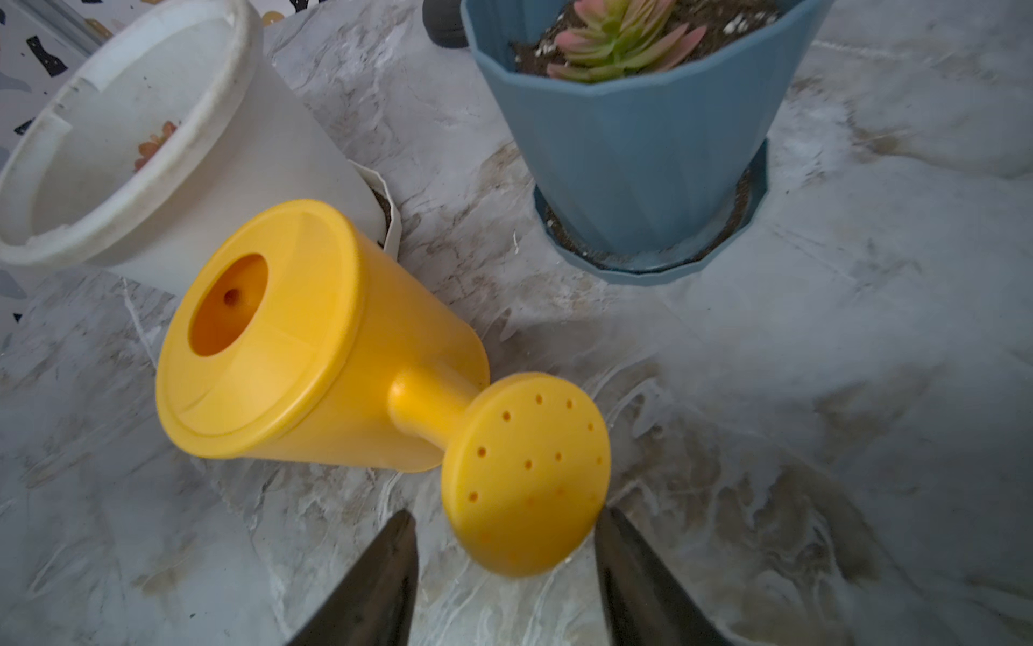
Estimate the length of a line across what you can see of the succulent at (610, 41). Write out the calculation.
Physical span ≈ 6.3 cm
Endpoints: (554, 41), (700, 41)
Span in pixels = 700 - 554 = 146 px
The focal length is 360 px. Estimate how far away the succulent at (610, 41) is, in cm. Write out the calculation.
Depth = focal length * physical span / span in pixels = 360 * 6.3 / 146 = 15.5 cm
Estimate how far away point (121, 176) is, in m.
0.236
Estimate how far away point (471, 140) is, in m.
0.302
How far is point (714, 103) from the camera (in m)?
0.114
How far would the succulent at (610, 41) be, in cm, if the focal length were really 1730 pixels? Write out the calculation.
Depth = focal length * physical span / span in pixels = 1730 * 6.3 / 146 = 74.7 cm
